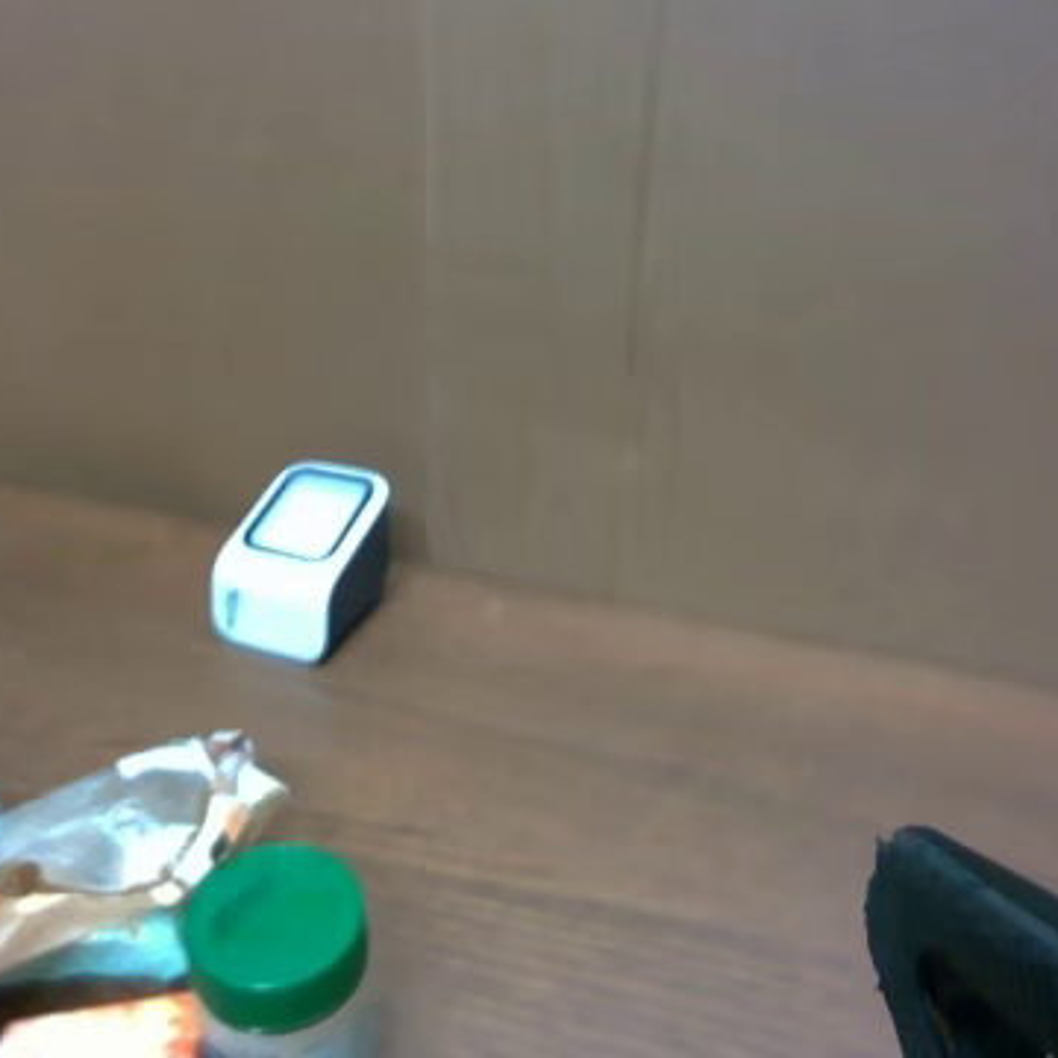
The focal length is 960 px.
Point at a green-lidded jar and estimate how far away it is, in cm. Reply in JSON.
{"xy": [280, 906], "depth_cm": 34.4}
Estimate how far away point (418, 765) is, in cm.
53.5
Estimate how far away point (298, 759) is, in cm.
54.4
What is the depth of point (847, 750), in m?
0.534
